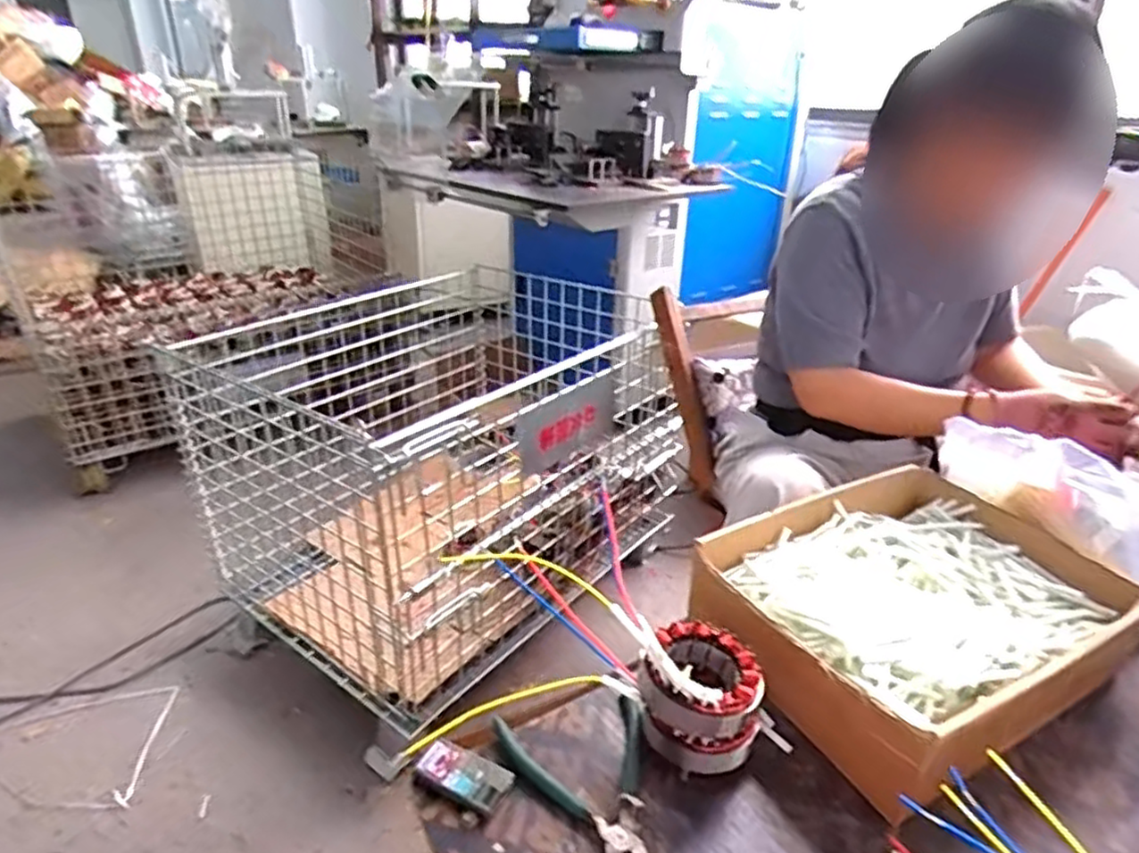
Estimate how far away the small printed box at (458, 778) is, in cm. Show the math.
Endpoints: (421, 754), (503, 796)
Actual size ≈ 6.6 cm
Size in pixels = √((503 - 421)² + (796 - 754)²) = 92 px
Focal length ≈ 700 px
Distance from the camera = focal length · actual size / size in pixels = 700 · 6.6 / 92 = 50.2 cm
